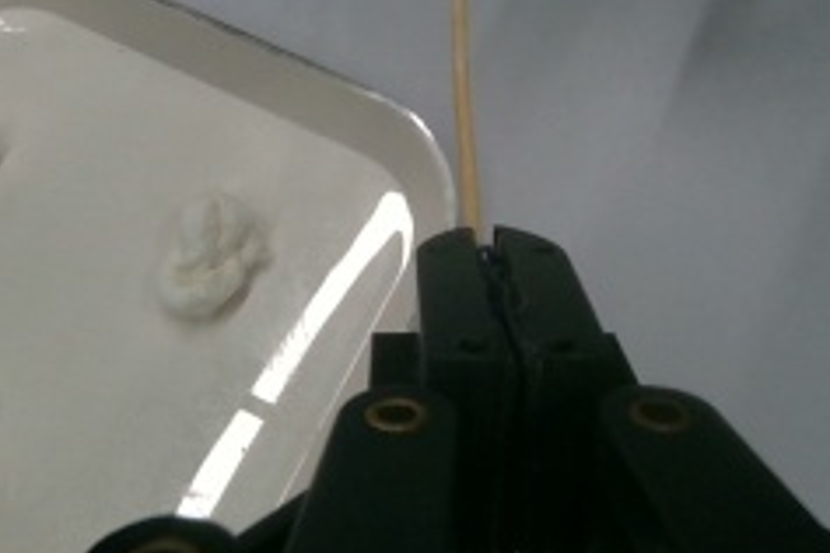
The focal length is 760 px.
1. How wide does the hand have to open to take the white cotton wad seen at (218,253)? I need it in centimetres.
It's about 1.8 centimeters across.
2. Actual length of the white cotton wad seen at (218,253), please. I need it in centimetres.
2.8 centimeters or so.
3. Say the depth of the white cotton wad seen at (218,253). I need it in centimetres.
Somewhere near 16.4 centimeters.
